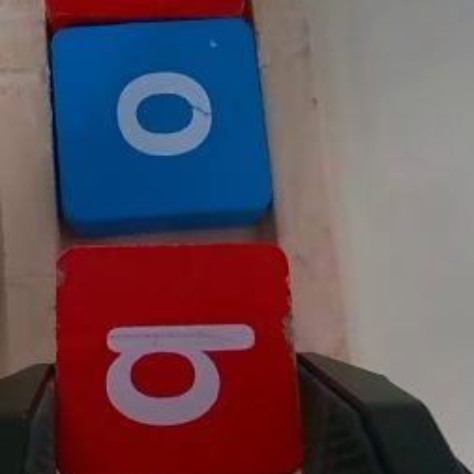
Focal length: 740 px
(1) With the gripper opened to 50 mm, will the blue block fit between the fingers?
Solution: yes
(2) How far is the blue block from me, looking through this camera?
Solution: 106 mm
